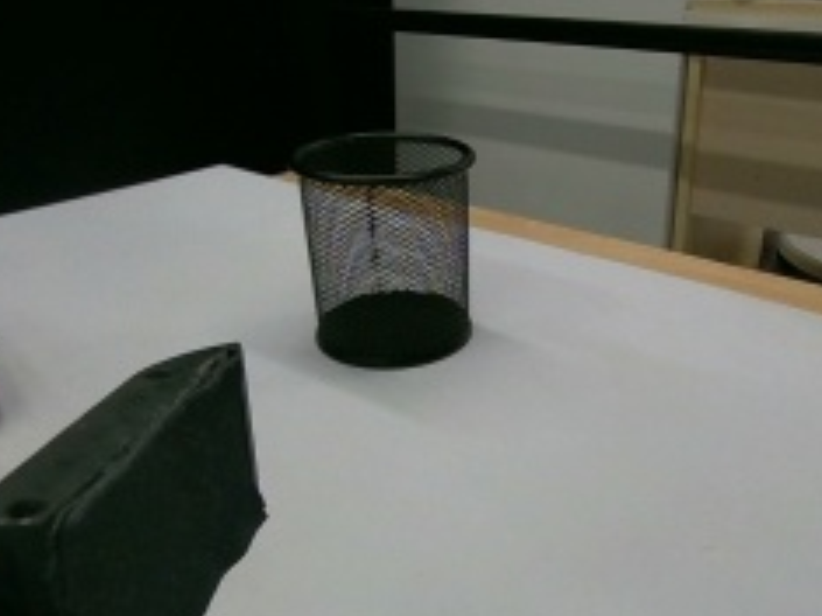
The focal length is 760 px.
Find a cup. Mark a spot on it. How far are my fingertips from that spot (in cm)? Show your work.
Where the fingertips would meet: pixel (580, 372), depth ~ 11.2 cm
Cup: pixel (383, 180), depth ~ 33.2 cm
Ahead = object depth - fingertip depth = 33.2 - 11.2 = 22.0 cm
Right of the fingertips ~ -6.8 cm
Down from the fingertips ~ -7.1 cm
Distance = sqrt(ahead**2 + right**2 + down**2) = sqrt(22.0**2 + (-6.8)**2 + (-7.1)**2) = 24.1 cm
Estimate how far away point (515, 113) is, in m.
1.73
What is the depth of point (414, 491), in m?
0.29
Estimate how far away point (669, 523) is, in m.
0.27
